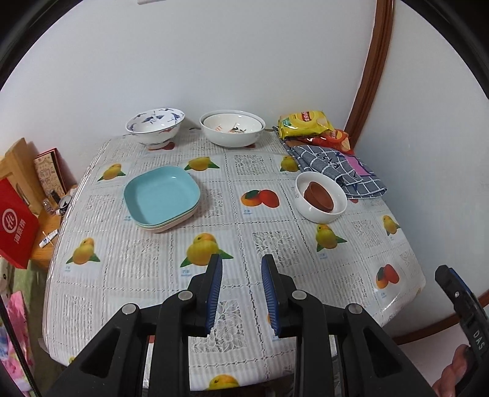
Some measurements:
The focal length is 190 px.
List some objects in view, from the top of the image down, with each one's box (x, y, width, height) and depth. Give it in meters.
white bowl: [126, 108, 59, 42]; 0.524 m
white bowl: [200, 110, 65, 38]; 0.585 m
yellow chip bag: [278, 111, 56, 28]; 0.541 m
checkered cloth: [283, 142, 104, 57]; 0.458 m
turquoise square plate: [124, 166, 76, 60]; 0.356 m
white bowl: [294, 172, 53, 52]; 0.394 m
brown cup: [304, 181, 30, 32]; 0.363 m
white bowl: [136, 206, 61, 27]; 0.305 m

